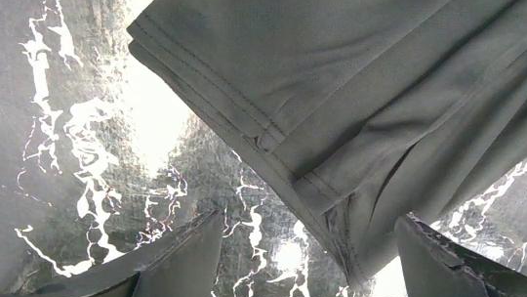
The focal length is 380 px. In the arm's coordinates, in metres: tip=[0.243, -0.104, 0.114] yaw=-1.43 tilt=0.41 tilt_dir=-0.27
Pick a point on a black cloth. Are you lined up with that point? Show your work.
Black cloth: pixel (383, 71)
Going straight down, the gripper lands at: (282, 125)
Offset right in the picture ≈ 0.063 m
Offset up in the picture ≈ 0.032 m
Picture right, in the arm's axes = (cos(yaw), sin(yaw)) = (cos(-1.43), sin(-1.43)) = (0.140, -0.990)
Picture up, in the arm's axes = (-sin(yaw), cos(yaw)) = (0.990, 0.140)
Move = offset right * picture right + offset up * picture up = 0.063 * (0.140, -0.990) + 0.032 * (0.990, 0.140) = (0.041, -0.058) m
Goal = tip + move = (0.243, -0.104) + (0.041, -0.058) = (0.284, -0.162) m
Distance to move = sqrt(0.041^2 + (-0.058)^2) = 0.071 m
Lined up (within 0.02 m)? 0.071 >= 0.02, so no
